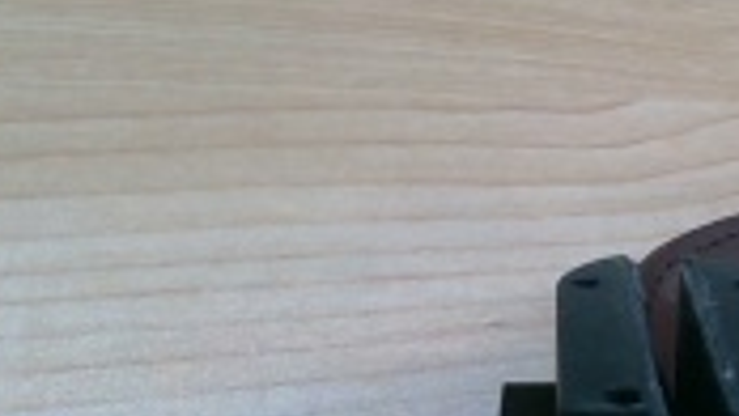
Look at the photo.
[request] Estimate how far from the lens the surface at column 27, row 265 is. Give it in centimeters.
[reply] 13.8
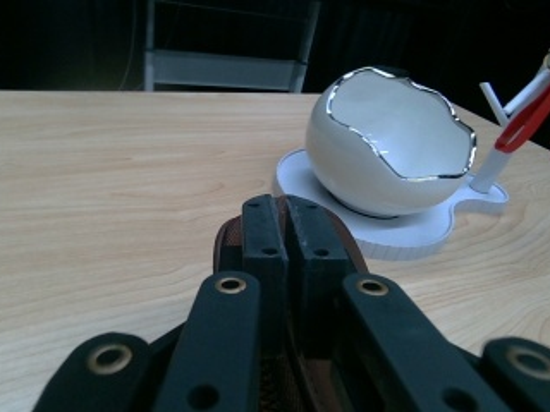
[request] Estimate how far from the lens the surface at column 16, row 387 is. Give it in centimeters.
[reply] 16.7
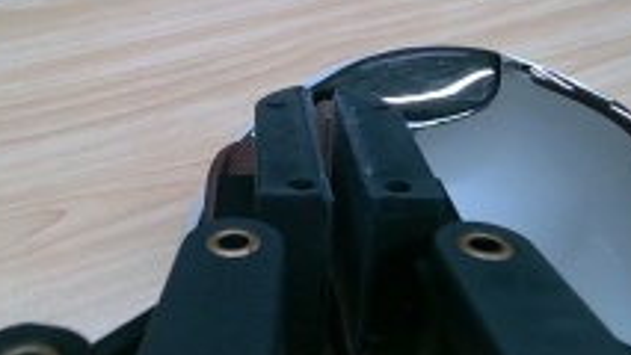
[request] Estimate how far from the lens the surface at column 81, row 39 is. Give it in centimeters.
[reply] 33.9
